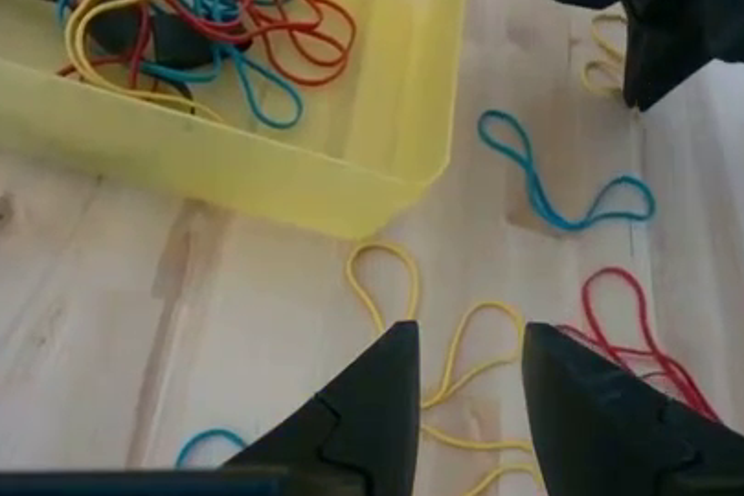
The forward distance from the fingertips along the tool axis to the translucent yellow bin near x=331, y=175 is 117 millimetres.
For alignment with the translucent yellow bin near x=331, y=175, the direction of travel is left.
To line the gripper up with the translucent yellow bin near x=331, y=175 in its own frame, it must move 4 millimetres up.
